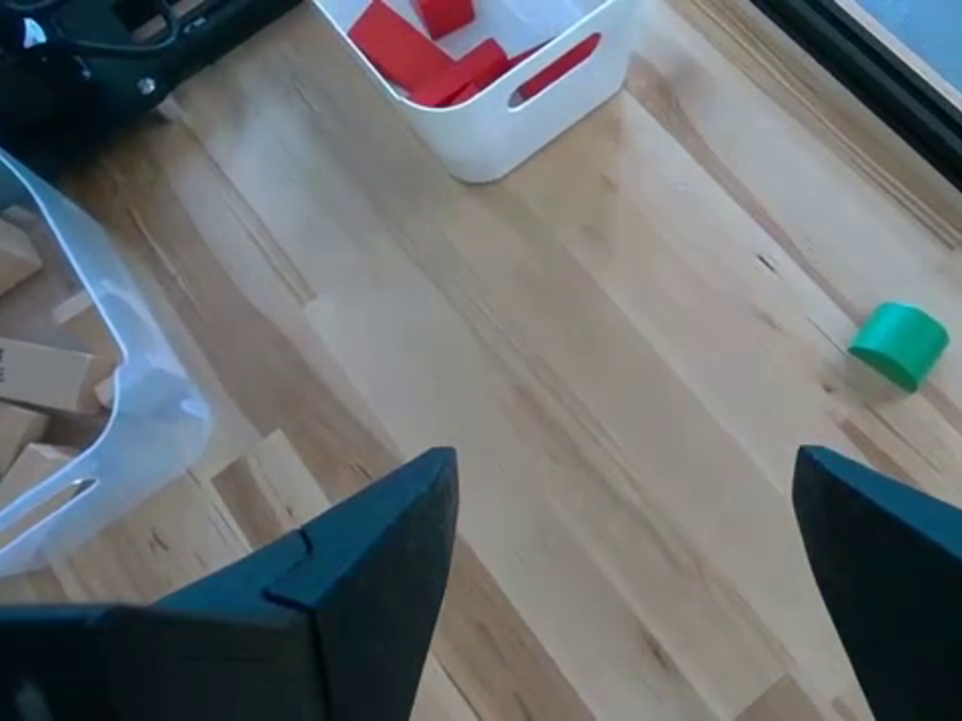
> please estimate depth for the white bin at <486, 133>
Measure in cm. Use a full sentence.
The white bin at <486, 133> appears at a camera distance of 32.1cm.
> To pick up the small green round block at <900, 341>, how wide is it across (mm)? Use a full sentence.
To grasp the small green round block at <900, 341>, the gripper must open about 36mm.
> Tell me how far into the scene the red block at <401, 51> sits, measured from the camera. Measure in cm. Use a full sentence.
The red block at <401, 51> has a depth from the camera of 36.0cm.
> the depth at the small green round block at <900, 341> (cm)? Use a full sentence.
The camera is separated from the small green round block at <900, 341> by 31.5cm.
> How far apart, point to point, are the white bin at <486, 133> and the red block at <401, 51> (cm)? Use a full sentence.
The direct distance between the white bin at <486, 133> and the red block at <401, 51> works out to 8.8cm.
